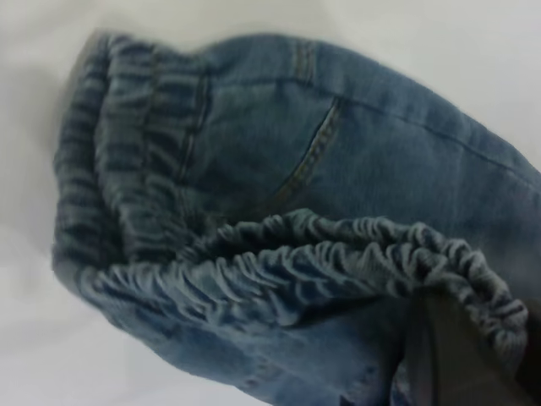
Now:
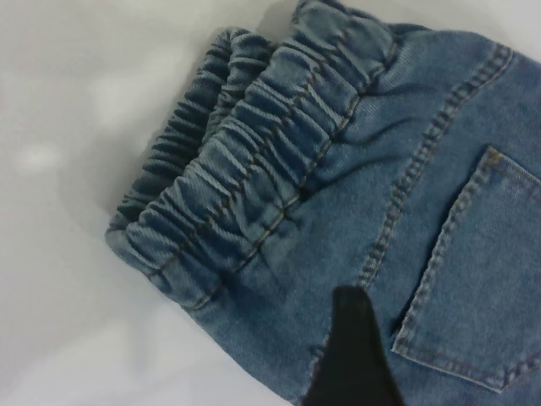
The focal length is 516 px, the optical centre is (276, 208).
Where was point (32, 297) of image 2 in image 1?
out of view
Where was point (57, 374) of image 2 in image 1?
out of view
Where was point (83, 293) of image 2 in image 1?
out of view
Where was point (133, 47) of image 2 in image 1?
out of view
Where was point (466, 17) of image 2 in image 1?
out of view
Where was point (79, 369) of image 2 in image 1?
out of view
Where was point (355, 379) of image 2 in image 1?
on the gripper
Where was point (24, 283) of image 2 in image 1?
out of view
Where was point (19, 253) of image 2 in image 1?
out of view
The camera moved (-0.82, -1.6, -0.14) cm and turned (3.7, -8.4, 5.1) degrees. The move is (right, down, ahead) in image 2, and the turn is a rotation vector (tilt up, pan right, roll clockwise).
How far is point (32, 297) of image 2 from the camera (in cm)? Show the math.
In image 1: out of view, so can't triangulate
Estimated depth: about 22.6 cm
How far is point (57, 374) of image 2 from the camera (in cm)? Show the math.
In image 1: out of view, so can't triangulate
Estimated depth: about 23.4 cm
